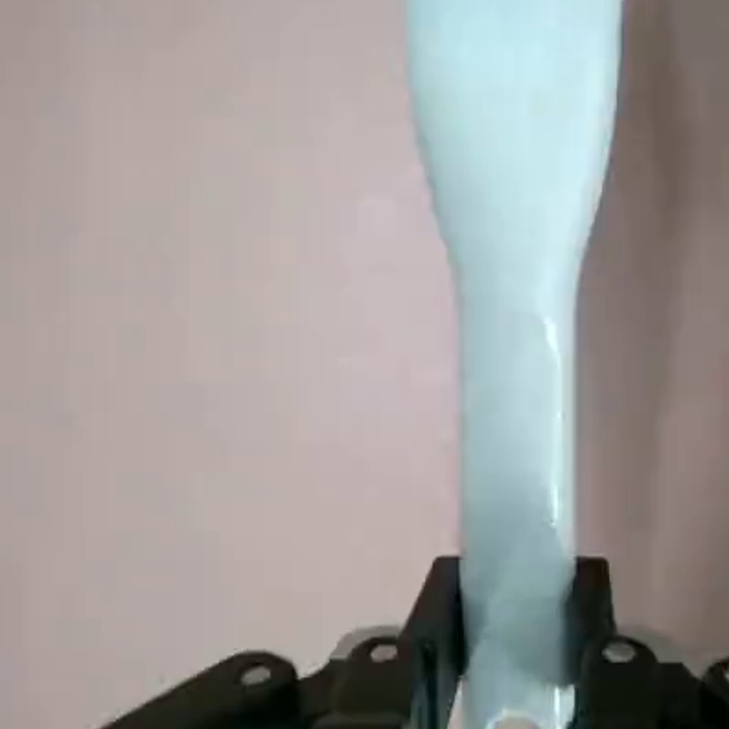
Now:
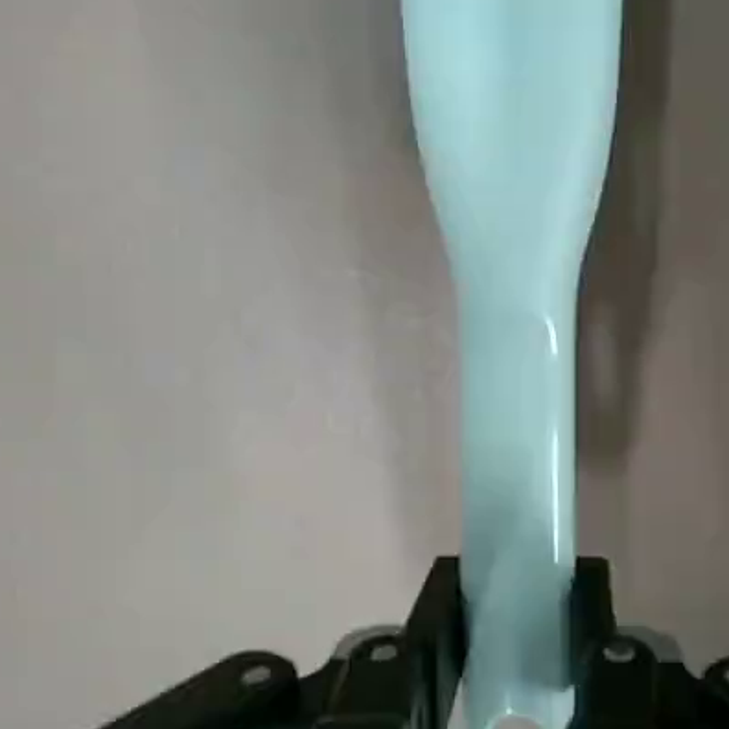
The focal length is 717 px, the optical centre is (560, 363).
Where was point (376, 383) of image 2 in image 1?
[436, 404]
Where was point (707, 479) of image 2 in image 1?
[646, 483]
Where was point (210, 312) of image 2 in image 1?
[336, 351]
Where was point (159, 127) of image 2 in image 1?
[323, 240]
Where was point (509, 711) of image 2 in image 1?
moved
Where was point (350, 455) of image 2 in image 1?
[413, 449]
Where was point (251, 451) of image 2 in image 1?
[348, 441]
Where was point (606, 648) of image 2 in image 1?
on the gripper
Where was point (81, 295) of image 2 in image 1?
[256, 334]
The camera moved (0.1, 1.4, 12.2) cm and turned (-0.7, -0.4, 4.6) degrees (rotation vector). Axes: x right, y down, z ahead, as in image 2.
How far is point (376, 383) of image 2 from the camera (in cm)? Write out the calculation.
In image 1: (436, 404)
Lens distortion: small
Corrected for the turn = (436, 404) rotated by (0.7, 0.4, -4.6) degrees = (445, 405)
Disparity in x = 445 - 376 = 69 px
Pixels from centre = 445 - 560 = -115 px
Depth = (focal length * move right - pixels from centre * move ahead) / disparity = (717 * 0.1 - (-115) * 12.2) / 69 = (71.7 - (-1403)) / 69 = 1474.7 / 69 = 21.4 cm
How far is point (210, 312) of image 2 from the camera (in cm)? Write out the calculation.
In image 1: (336, 351)
Lens distortion: small
Corrected for the turn = (336, 351) rotated by (0.7, 0.4, -4.6) degrees = (341, 360)
Disparity in x = 341 - 210 = 131 px
Pixels from centre = 341 - 560 = -219 px
Depth = (focal length * move right - pixels from centre * move ahead) / disparity = (717 * 0.1 - (-219) * 12.2) / 131 = (71.7 - (-2671.8)) / 131 = 2743.5 / 131 = 20.9 cm
